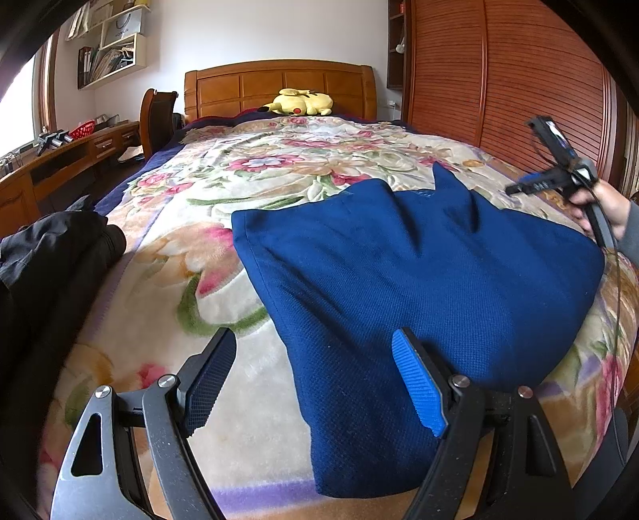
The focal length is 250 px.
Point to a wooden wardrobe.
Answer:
[499, 80]

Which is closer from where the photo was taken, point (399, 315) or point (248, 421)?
point (248, 421)

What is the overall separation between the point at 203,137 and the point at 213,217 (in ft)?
3.409

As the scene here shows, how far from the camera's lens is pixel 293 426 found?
117mm

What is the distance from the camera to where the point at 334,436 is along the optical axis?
8.6cm

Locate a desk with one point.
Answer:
(60,159)

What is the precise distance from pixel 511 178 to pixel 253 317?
2.712 ft

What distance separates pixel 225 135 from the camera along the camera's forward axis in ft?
3.466

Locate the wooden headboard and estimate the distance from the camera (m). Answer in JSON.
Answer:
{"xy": [279, 84], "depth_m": 1.344}

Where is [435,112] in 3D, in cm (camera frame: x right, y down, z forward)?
(72.8, -92.6, 111.5)

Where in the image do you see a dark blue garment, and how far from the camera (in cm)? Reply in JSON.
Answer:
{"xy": [419, 288], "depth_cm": 16.8}

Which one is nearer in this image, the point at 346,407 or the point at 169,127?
the point at 346,407

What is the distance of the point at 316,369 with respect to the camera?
115 millimetres

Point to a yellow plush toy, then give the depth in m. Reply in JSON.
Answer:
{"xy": [299, 104], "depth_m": 1.278}

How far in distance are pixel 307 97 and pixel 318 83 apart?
25.9 centimetres

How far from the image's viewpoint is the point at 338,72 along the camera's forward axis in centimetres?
138.0

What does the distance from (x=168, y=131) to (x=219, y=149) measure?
635 millimetres

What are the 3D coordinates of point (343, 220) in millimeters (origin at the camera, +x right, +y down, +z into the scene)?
(33, -52, 261)

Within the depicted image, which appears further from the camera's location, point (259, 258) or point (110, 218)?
point (110, 218)

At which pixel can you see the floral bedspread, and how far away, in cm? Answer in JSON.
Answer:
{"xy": [279, 172], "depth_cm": 49.1}

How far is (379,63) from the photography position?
4.628 ft

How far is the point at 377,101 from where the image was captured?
159.0 cm

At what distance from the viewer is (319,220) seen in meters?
0.268
